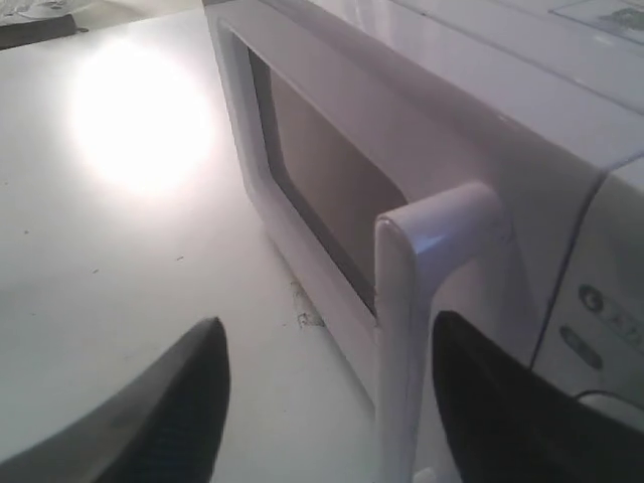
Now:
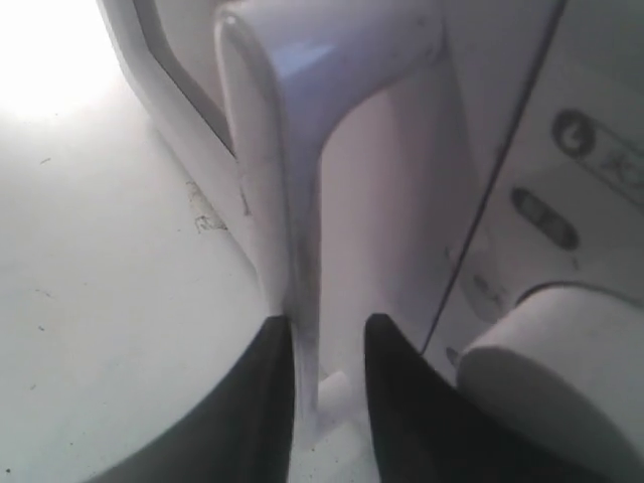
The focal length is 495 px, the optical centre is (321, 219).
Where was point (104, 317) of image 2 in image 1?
hidden
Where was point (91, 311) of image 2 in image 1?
hidden
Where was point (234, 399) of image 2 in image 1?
on the gripper
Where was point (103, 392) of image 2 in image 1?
hidden
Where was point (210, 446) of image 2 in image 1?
on the gripper
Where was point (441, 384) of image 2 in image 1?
on the gripper
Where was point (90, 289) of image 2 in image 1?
hidden
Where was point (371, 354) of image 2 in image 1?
on the gripper
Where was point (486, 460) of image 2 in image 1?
on the gripper
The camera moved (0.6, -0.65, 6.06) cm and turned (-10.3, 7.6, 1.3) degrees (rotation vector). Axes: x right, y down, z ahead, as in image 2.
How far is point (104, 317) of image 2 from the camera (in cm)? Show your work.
Same point in image 1: hidden, so can't triangulate
Estimated depth ~ 29.4 cm
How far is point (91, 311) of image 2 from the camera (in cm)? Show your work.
Same point in image 1: hidden, so can't triangulate
Estimated depth ~ 29.6 cm
